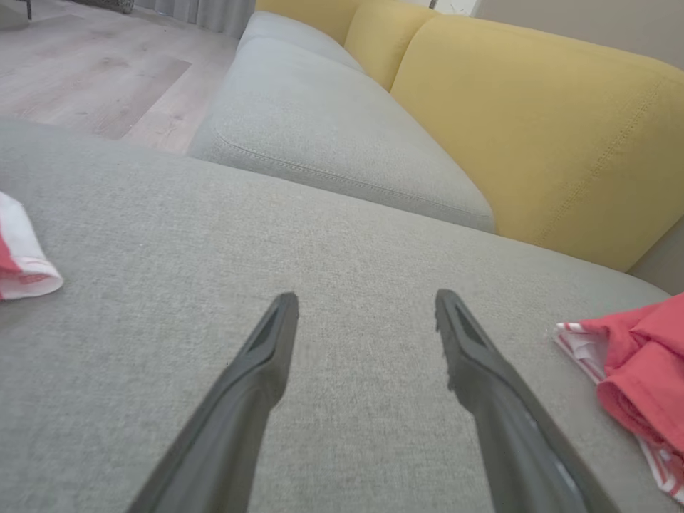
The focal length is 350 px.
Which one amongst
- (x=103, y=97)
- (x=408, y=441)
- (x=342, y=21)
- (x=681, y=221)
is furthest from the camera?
(x=342, y=21)

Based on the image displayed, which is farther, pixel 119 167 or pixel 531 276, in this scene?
pixel 531 276

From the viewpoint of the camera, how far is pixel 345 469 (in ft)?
0.498

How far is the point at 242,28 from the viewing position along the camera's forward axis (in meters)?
3.134

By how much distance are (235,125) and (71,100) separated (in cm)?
103.0

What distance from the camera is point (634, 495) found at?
184 millimetres

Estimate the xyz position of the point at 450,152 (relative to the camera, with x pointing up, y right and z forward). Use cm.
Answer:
(28.5, 29.9, 95.1)

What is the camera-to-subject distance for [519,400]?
6.5 centimetres

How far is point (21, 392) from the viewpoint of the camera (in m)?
0.139

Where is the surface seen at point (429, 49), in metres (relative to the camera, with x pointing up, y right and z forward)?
(0.721, 0.307, 1.213)

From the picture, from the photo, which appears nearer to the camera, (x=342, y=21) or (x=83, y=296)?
(x=83, y=296)

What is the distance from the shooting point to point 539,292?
0.340 metres

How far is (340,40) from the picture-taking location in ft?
8.031

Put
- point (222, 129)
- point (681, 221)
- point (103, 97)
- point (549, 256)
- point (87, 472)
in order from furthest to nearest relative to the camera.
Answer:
point (103, 97) > point (681, 221) > point (222, 129) > point (549, 256) > point (87, 472)

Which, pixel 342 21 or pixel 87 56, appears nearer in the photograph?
pixel 87 56

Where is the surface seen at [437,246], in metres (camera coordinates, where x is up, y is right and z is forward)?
(0.010, 0.098, 0.353)

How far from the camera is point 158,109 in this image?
1360 millimetres

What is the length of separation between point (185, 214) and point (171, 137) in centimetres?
111.5

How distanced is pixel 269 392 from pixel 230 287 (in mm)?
147

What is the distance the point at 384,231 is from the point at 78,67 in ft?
5.661

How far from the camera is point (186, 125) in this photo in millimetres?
1320

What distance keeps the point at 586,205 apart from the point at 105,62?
1.933 m

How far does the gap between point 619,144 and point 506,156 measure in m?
0.227
